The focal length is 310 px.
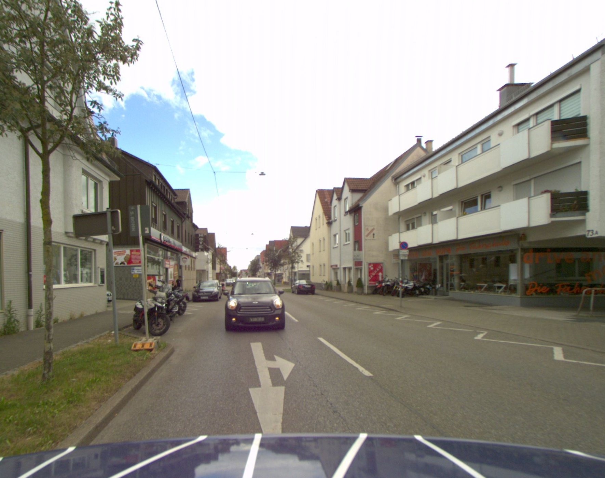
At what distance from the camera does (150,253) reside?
22.7m

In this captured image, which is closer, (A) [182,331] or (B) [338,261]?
(A) [182,331]

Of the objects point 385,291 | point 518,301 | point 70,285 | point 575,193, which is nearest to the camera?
point 70,285

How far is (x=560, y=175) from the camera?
47.2 ft

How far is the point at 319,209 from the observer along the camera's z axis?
39.6 meters

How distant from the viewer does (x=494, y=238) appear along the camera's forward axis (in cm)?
1715

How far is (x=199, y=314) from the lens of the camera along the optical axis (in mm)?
13567

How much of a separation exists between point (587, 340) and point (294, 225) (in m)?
52.1

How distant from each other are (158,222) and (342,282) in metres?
18.0

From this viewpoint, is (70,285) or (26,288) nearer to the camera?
(26,288)

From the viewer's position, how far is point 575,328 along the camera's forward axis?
984cm

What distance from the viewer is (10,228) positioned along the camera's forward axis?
7251mm

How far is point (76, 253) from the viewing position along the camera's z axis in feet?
40.0

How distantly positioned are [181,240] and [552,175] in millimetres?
27139

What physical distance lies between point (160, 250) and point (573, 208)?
23.0 m

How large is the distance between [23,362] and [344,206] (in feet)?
92.8

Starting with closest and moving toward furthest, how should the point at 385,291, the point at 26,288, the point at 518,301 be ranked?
the point at 26,288, the point at 518,301, the point at 385,291

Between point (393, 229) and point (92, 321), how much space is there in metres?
22.4

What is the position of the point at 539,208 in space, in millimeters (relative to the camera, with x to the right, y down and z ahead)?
(8851, -1021, 13566)

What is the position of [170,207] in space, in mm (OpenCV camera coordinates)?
(-11285, -2669, 25507)

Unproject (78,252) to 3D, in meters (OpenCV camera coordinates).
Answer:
(-8.45, 0.47, 10.62)

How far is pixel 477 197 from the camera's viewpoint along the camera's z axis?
20.3 meters

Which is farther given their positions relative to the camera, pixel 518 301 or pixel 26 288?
pixel 518 301
